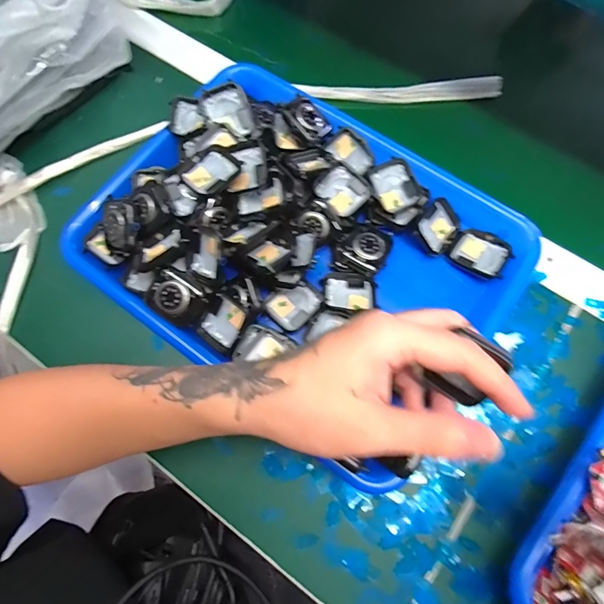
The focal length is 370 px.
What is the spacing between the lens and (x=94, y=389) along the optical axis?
0.231m

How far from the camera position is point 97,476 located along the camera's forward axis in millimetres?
681

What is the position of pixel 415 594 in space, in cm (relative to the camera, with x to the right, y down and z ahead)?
(7.9, 20.5, 26.1)

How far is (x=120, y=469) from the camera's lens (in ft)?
2.277

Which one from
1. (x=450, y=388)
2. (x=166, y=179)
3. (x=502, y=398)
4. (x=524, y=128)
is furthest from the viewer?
(x=524, y=128)

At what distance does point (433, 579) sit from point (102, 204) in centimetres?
38.8

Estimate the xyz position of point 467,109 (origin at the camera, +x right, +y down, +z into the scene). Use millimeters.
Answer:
(423, -492, 953)

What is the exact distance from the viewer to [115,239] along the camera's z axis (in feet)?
0.990

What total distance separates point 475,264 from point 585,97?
1.056 metres

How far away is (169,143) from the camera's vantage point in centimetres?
33.5

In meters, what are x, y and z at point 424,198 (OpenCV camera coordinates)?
(0.104, -0.088, 0.317)

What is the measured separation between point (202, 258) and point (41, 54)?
0.236 meters

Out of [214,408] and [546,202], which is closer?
[214,408]

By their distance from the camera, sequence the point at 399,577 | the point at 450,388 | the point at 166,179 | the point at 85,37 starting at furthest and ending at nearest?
the point at 85,37
the point at 166,179
the point at 399,577
the point at 450,388

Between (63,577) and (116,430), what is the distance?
0.140 metres

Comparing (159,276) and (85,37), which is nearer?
(159,276)

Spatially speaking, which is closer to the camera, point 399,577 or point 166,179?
point 399,577

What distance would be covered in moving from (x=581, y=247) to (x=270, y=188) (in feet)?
3.582

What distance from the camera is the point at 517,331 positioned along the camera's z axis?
312 millimetres

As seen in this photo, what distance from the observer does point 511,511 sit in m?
0.274

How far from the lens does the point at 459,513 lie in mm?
274

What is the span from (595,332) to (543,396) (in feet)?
0.239

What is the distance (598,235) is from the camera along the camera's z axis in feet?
3.336
